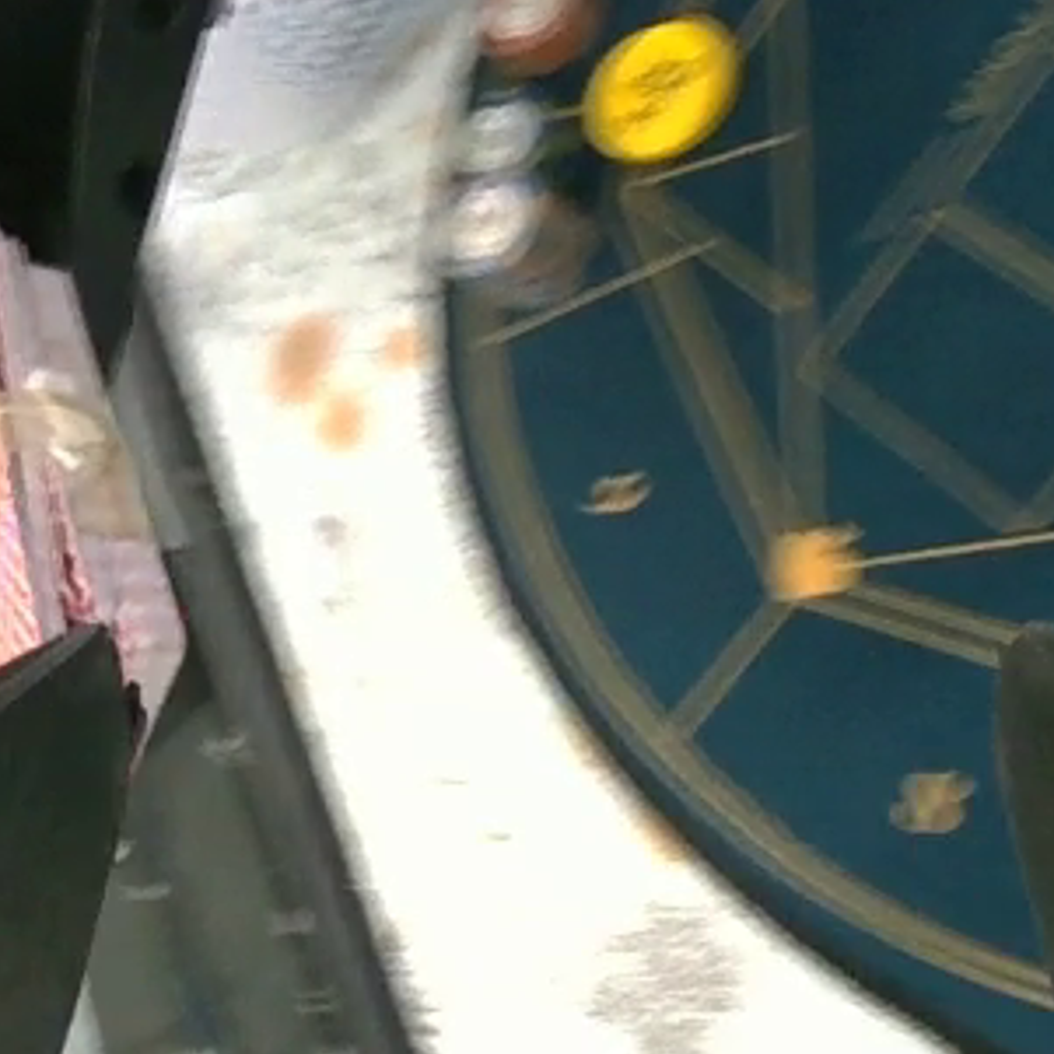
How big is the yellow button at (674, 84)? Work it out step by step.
Actual span ~ 6.1 cm
Endpoints: (587, 129), (737, 53)
Span in the image = sqrt((737 - 587)**2 + (129 - 53)**2) = 168 px
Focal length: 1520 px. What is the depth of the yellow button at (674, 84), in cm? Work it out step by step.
Distance from the camera = focal length * actual span / span in the image = 1520 * 6.1 / 168 = 55.2 cm
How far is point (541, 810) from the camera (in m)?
0.496
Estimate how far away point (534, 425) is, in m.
0.533
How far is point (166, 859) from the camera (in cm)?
59.3
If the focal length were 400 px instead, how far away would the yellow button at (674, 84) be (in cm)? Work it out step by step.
Distance from the camera = focal length * actual span / span in the image = 400 * 6.1 / 168 = 14.5 cm
